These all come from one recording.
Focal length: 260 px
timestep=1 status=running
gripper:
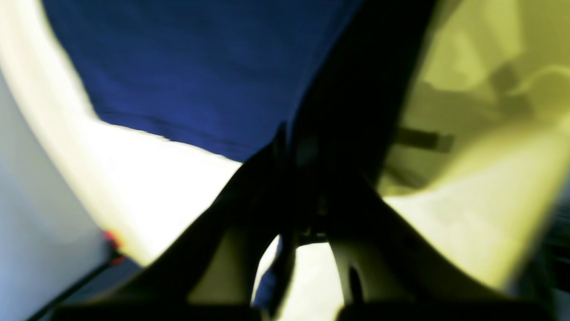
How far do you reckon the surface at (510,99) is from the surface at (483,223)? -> 0.080 meters.
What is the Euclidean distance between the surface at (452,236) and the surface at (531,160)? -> 0.067 meters.
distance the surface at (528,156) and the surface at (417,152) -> 0.054 meters.
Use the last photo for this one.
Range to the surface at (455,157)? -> 0.150 meters.
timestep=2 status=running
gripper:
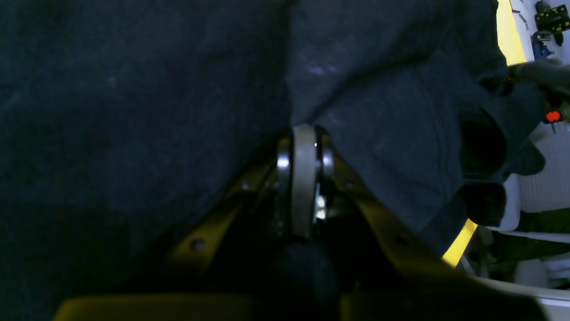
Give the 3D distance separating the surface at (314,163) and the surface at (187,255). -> 0.054 meters.
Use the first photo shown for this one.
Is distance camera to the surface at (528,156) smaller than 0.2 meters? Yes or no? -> Yes.
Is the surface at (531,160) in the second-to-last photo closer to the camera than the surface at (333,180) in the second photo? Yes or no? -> No.
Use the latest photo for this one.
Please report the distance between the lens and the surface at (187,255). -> 0.062 meters.
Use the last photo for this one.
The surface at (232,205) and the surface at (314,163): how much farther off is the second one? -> 0.022 meters.
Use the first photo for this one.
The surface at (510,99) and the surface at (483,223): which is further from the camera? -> The surface at (483,223).
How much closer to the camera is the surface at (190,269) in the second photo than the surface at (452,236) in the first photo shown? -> 0.114 meters.
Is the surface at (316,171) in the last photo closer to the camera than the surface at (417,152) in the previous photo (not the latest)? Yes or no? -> Yes.
